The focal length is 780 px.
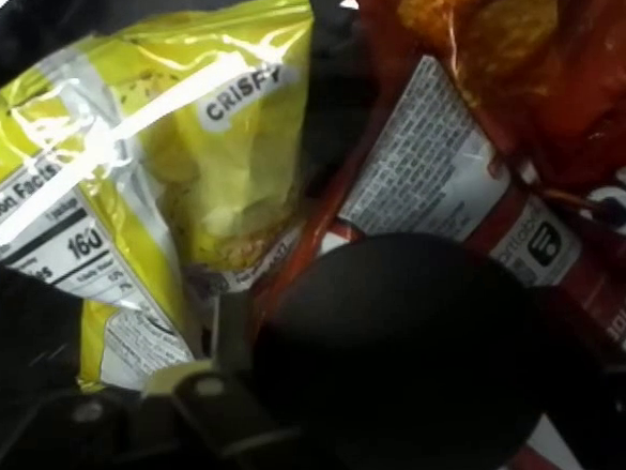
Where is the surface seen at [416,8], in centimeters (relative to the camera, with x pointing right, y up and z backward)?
(2.4, 5.4, -18.9)

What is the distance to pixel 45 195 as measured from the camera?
7.36 inches

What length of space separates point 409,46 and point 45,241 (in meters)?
0.102

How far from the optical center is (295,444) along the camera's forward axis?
3.81 inches

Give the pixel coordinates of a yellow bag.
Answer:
(241, 152)

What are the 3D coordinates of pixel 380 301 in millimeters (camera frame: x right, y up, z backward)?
(13, -13, -152)

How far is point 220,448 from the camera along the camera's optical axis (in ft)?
0.332

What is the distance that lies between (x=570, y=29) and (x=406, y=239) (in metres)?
0.084

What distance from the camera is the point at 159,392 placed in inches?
4.80

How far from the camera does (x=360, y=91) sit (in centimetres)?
25.2

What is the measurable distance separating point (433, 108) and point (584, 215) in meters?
0.059

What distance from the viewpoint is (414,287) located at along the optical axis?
0.152 m

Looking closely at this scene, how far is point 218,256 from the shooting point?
0.205 meters

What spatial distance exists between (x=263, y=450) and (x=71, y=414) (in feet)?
0.107

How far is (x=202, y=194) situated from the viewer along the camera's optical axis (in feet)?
0.642
